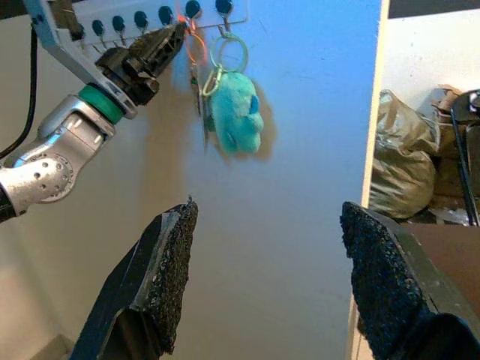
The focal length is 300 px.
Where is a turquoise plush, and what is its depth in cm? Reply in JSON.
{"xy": [234, 103], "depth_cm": 33.8}
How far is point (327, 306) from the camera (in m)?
0.404
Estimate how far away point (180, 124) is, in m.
0.412
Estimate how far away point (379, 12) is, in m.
0.274
